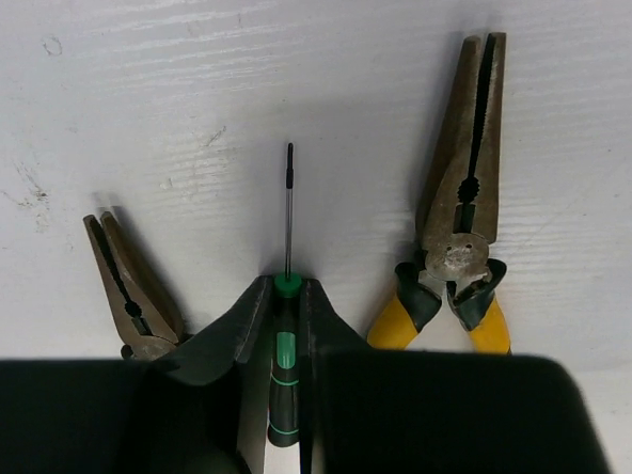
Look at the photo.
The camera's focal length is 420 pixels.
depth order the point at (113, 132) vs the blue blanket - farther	no blue blanket visible
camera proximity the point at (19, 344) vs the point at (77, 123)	the point at (77, 123)
